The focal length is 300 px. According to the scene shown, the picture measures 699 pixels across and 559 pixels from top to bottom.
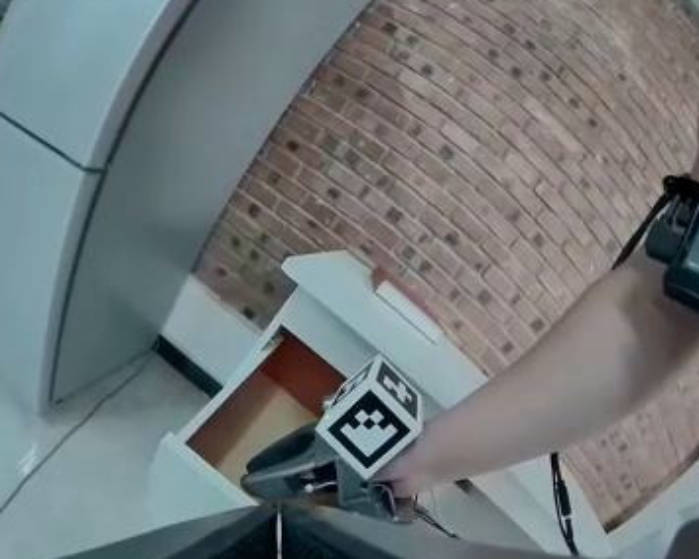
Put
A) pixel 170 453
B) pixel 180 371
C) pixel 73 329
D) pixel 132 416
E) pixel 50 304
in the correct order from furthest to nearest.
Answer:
pixel 180 371 → pixel 132 416 → pixel 73 329 → pixel 50 304 → pixel 170 453

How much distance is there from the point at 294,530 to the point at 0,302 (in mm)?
814

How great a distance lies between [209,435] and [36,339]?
18.31 inches

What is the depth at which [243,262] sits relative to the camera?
978 millimetres

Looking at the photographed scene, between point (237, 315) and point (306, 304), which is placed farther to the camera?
point (237, 315)

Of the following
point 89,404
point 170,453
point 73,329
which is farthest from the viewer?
point 89,404

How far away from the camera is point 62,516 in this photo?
1.063ft

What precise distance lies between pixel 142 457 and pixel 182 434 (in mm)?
630

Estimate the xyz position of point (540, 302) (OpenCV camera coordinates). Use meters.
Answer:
(0.606, 0.045, 0.918)

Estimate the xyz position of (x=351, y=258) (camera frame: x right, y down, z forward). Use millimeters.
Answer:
(6, -57, 841)

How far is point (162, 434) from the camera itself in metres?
0.72

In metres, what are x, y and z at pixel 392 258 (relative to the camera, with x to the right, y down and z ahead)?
(0.131, -0.064, 0.942)

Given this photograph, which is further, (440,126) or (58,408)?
(440,126)

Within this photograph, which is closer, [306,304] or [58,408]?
[306,304]

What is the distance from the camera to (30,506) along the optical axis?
0.28 m

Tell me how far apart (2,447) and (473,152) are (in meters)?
1.51

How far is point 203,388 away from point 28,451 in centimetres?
65.7

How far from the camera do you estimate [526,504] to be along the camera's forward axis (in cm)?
41.1

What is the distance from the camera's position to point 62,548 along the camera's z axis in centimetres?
27.0

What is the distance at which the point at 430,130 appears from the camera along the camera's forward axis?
88.8 centimetres

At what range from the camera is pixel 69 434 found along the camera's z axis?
49.6 cm

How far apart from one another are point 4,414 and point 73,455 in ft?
0.76

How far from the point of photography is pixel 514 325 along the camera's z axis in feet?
3.06
